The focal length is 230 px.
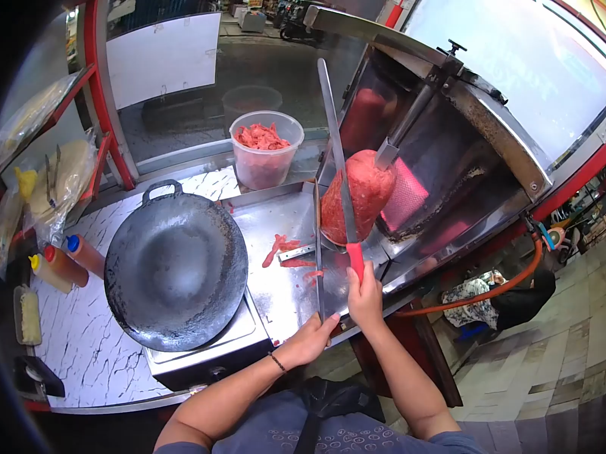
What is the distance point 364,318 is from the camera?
39.2 centimetres

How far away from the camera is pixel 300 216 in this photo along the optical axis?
0.680m

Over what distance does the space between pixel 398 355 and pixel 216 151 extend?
2.712 ft

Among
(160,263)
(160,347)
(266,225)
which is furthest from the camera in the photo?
(266,225)

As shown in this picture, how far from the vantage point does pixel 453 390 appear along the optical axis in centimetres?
50.9

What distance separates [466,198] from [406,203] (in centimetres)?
15.7

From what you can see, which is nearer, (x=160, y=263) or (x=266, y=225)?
(x=160, y=263)

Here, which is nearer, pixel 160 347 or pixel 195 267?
pixel 160 347

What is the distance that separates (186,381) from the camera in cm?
37.5

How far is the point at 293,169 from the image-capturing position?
83.7cm

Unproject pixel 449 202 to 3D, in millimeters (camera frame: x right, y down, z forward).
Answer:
(285, -52, 389)

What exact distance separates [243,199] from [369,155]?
0.405 metres

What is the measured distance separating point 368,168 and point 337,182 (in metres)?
0.063

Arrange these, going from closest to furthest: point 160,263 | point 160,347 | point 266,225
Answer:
point 160,347 < point 160,263 < point 266,225

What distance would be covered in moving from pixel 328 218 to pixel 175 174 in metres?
0.571

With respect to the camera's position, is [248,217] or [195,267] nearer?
[195,267]

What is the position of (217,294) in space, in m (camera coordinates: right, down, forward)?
(-0.168, 0.127, 0.412)

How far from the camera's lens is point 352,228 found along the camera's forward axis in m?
0.412

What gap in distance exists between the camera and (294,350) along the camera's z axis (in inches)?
13.50

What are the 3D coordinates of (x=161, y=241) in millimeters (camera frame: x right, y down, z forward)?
(-310, 27, 438)

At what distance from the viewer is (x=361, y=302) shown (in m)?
0.400

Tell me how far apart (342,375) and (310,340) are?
1219mm

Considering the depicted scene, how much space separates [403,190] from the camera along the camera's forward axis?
0.480 meters
